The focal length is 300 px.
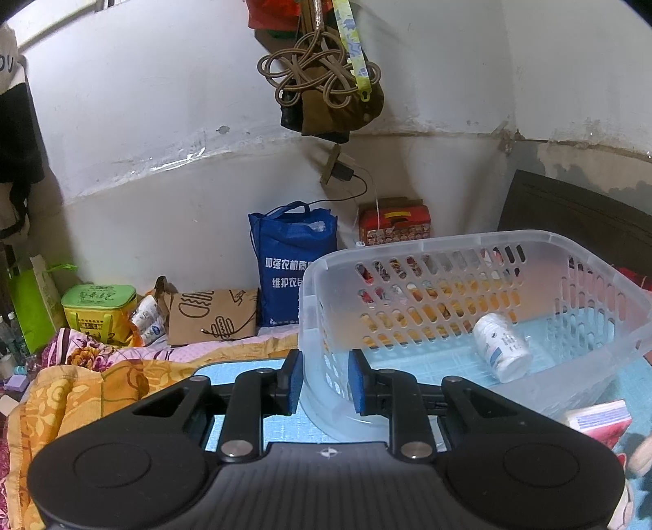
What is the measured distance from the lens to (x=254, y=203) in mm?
893

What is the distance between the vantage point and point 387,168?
95.6 centimetres

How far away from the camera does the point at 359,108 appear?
0.643 metres

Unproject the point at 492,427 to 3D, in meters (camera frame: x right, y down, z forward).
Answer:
(0.041, 0.034, 0.061)

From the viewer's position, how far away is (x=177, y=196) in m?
0.818

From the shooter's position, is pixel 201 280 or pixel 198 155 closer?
pixel 198 155

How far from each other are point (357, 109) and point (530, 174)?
0.823m

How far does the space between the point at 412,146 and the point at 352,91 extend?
1.380 feet

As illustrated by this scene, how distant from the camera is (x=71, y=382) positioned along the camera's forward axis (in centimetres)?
56.9

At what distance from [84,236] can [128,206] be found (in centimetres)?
20.7

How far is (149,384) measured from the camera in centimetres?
63.4

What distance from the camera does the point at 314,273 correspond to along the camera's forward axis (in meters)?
0.246

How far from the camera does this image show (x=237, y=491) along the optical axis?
46 millimetres

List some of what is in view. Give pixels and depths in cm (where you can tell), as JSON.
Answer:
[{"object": "blue bag", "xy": [289, 265], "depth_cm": 86.1}, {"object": "brown paper bag", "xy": [212, 318], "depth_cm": 90.4}, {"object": "clear plastic basket", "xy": [448, 253]}, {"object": "green case", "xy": [98, 310], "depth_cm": 73.5}, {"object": "white pill bottle", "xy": [503, 347], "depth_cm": 23.1}]

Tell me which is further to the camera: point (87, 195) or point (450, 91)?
point (450, 91)

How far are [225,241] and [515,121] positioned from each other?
126.4 cm

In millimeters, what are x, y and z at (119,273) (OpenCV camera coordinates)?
(-694, -49, 856)

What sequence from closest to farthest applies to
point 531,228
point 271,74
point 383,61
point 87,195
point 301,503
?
point 301,503 → point 271,74 → point 87,195 → point 383,61 → point 531,228
